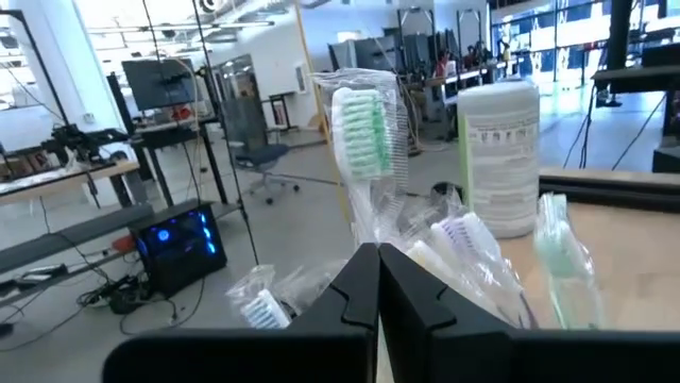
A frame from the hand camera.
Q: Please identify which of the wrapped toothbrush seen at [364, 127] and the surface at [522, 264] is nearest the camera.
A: the wrapped toothbrush seen at [364, 127]
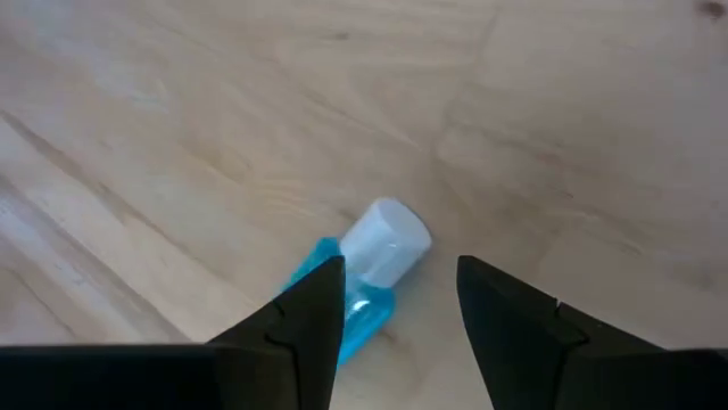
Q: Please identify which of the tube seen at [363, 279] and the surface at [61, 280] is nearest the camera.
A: the tube seen at [363, 279]
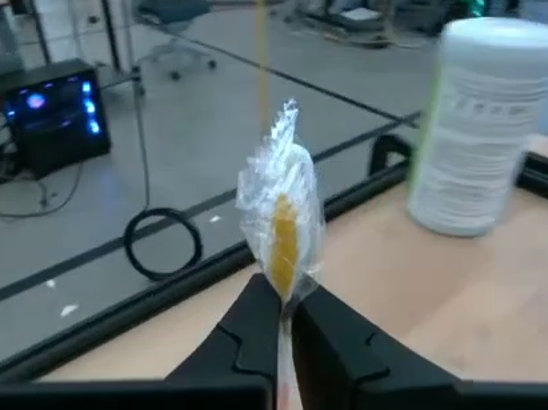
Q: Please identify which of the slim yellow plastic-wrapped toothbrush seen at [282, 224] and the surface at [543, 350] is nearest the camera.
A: the slim yellow plastic-wrapped toothbrush seen at [282, 224]
